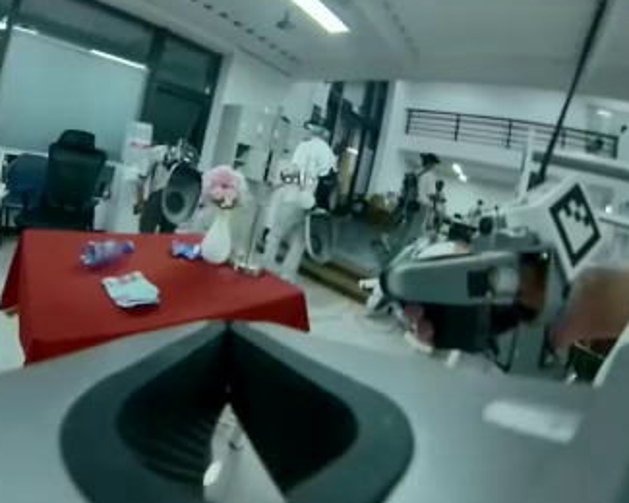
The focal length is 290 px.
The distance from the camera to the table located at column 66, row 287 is 54.3 cm.
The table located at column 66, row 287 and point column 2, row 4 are 323.9 cm apart.
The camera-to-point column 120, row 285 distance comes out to 64.7 cm.
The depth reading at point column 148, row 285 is 68.5 cm.
